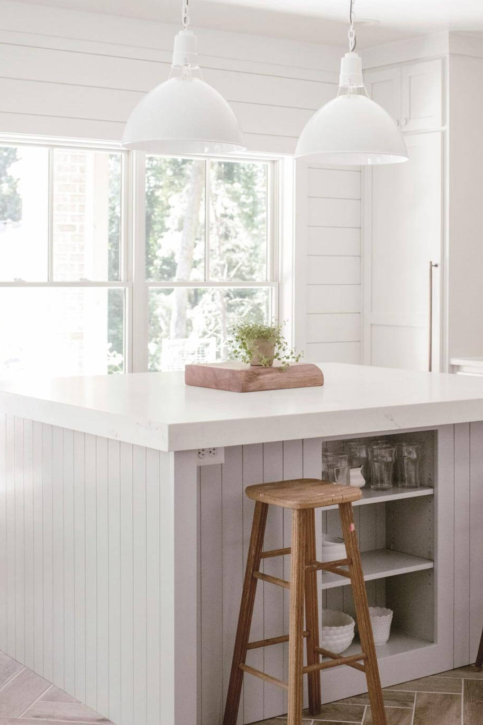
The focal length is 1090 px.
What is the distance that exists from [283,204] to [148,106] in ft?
9.43

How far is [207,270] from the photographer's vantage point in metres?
6.12

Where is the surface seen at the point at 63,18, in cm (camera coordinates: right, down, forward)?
(-89, -172, 543)

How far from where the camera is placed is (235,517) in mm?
3257

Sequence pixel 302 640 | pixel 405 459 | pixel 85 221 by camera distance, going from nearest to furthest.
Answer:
pixel 302 640, pixel 405 459, pixel 85 221

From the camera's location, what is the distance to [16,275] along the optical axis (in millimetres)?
5536

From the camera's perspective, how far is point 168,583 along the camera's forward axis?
9.89 ft

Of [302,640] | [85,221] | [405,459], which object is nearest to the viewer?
[302,640]

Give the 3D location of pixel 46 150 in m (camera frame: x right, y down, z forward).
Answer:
(-0.99, -1.08, 5.57)

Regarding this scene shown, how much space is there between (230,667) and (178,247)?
3173 millimetres

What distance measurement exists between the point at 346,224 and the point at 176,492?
3.80 meters

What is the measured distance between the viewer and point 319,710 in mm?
3334

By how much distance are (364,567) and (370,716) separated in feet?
1.54

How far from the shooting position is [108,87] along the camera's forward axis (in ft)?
18.2

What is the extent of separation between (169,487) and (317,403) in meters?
0.63

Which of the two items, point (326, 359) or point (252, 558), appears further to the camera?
point (326, 359)

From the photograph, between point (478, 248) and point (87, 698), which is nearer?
point (87, 698)

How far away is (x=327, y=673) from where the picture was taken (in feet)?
11.2

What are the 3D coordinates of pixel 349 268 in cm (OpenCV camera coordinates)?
(65, -57, 654)

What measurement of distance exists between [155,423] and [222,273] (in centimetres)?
335

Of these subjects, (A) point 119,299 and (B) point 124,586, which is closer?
(B) point 124,586

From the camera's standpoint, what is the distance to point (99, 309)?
18.9 ft

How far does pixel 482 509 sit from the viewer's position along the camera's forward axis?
3.76m
